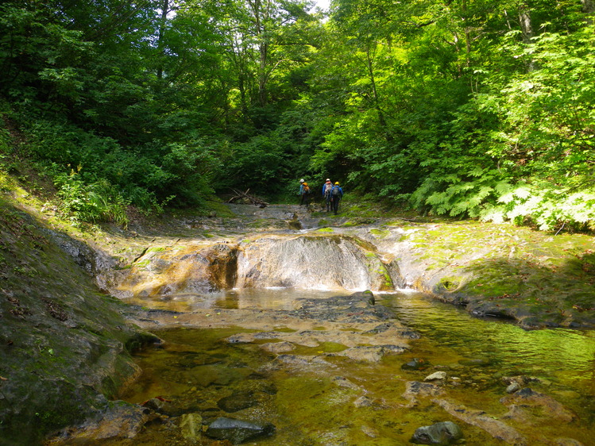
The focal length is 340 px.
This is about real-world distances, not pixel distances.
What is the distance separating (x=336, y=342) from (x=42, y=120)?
37.7ft

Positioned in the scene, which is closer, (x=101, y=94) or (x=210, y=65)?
(x=101, y=94)

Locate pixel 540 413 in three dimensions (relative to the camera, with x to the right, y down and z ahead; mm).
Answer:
(1988, 1556, 2756)

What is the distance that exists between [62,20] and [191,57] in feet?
22.7

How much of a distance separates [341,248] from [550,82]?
6.65 m

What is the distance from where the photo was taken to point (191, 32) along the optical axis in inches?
730

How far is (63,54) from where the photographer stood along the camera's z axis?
33.7 ft

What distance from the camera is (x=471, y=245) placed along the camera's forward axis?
9258 mm

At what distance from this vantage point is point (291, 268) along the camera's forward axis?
32.9 ft

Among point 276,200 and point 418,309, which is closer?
point 418,309

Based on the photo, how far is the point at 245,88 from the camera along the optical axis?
30297mm

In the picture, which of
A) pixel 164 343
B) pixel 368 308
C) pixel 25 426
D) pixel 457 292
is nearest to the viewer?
pixel 25 426

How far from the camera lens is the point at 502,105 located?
9.53m

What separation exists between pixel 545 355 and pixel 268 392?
3.45m

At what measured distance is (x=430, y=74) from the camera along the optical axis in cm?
1403

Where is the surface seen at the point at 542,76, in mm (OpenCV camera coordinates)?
(5746, -3431, 7887)

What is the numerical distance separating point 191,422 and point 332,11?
72.5 feet

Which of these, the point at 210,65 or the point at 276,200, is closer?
the point at 210,65

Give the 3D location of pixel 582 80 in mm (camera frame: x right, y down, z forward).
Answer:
(6070, -3035, 7172)

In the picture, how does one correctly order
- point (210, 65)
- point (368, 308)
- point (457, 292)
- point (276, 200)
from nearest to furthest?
point (368, 308) → point (457, 292) → point (210, 65) → point (276, 200)

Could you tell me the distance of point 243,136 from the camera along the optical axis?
26609 mm

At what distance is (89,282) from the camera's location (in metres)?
6.96

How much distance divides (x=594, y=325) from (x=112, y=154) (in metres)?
13.5
